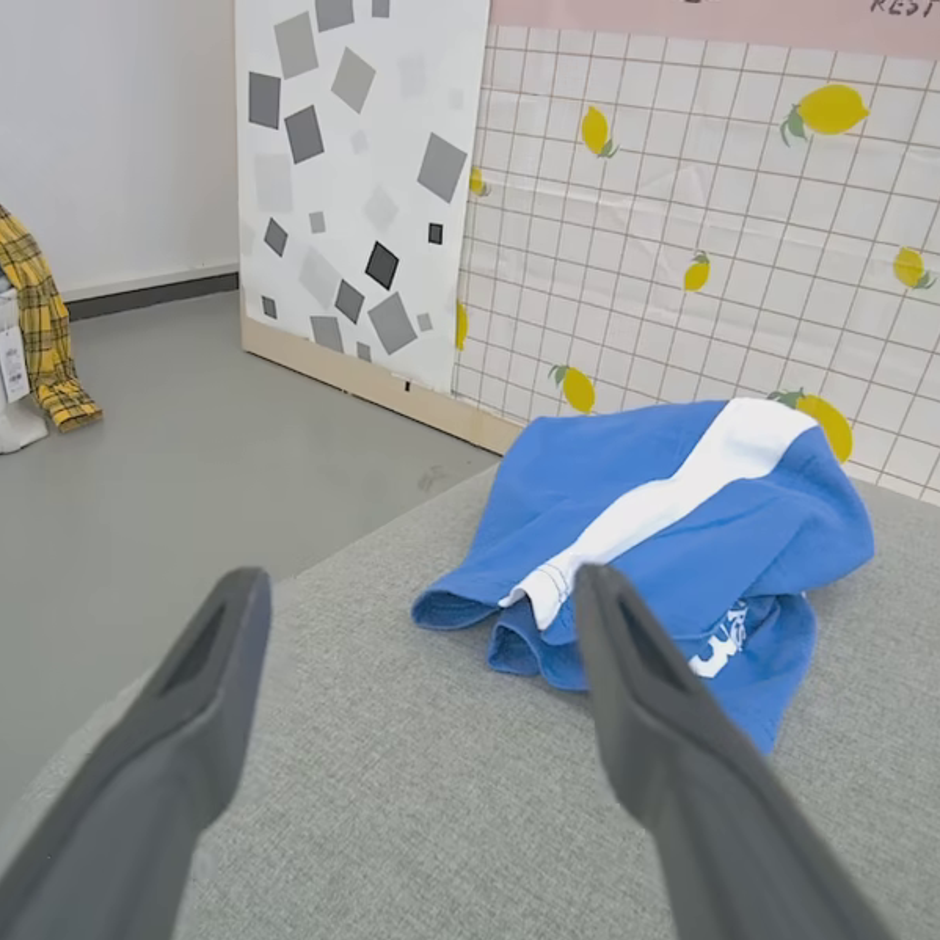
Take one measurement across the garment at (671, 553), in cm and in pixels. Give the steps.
Real span ≈ 16.2 cm
Edge pixels: (501, 464), (815, 629)
Span in pixels = sqrt((815 - 501)^2 + (629 - 464)^2) = 355 px
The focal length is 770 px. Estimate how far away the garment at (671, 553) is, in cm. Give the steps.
Distance from the camera = focal length * real span / span in pixels = 770 * 16.2 / 355 = 35.1 cm
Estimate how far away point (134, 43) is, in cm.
155.3
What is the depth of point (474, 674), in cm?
31.1
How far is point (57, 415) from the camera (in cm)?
125.6
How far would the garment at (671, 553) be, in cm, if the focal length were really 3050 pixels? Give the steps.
Distance from the camera = focal length * real span / span in pixels = 3050 * 16.2 / 355 = 139.2 cm
